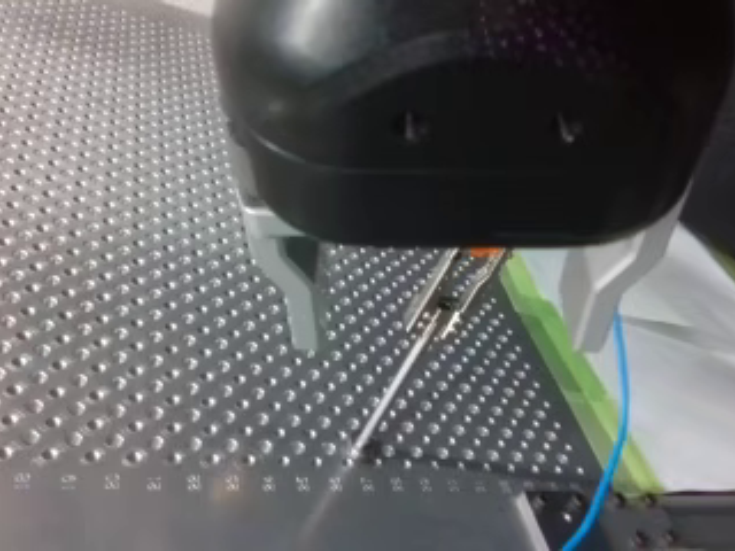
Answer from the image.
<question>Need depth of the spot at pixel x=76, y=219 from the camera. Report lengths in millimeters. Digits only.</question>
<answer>499</answer>
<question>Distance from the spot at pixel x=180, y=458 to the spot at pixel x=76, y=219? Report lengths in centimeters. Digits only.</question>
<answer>20.9</answer>
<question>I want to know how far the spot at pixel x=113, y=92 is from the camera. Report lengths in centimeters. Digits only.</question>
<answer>64.6</answer>
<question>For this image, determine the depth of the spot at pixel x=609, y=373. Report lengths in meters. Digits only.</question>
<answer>0.604</answer>
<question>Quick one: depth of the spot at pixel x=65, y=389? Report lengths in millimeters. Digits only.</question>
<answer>384</answer>
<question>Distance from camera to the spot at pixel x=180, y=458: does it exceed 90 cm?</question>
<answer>nope</answer>
